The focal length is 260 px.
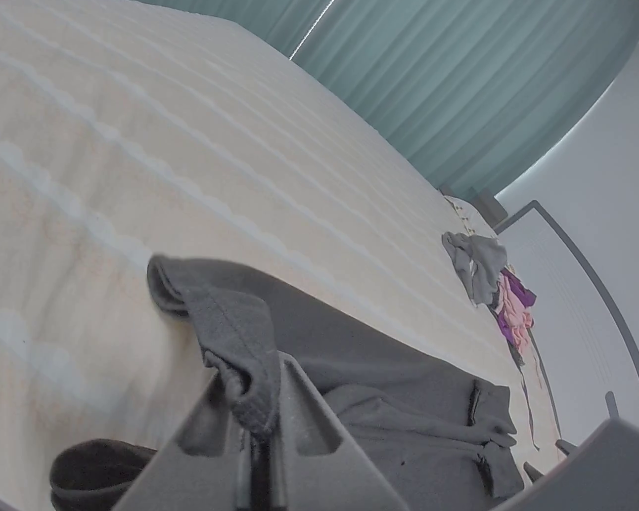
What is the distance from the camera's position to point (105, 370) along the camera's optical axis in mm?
86

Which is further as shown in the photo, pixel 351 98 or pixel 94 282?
pixel 351 98

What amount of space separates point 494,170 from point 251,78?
1894mm

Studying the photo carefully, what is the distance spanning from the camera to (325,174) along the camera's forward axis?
38.3 centimetres

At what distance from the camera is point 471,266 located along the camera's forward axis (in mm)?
626

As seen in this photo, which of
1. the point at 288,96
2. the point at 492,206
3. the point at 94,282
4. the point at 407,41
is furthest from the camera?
the point at 492,206

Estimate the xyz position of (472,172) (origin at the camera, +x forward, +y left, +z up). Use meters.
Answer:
(1.705, -1.117, 0.559)

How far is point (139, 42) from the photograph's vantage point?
0.24 metres

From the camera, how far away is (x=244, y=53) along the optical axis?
0.55 meters

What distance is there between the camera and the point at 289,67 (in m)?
0.84

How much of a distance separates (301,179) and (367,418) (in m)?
0.26

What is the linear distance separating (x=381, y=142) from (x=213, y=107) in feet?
3.03

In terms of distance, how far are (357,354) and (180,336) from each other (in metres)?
0.13

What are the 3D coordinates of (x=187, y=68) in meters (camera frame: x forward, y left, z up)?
(0.284, 0.183, 0.276)

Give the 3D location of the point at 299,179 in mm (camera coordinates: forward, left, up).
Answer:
(313, 23, 95)

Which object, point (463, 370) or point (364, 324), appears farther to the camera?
point (463, 370)

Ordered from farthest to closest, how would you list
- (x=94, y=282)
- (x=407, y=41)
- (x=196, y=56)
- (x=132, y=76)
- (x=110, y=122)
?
(x=407, y=41) → (x=196, y=56) → (x=132, y=76) → (x=110, y=122) → (x=94, y=282)

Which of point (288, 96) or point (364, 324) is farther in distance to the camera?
point (288, 96)

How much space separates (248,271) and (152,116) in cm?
18.0

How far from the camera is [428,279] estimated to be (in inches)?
17.32

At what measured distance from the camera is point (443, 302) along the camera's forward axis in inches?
17.41

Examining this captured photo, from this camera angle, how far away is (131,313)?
0.356 ft

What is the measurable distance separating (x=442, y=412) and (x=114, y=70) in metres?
0.50
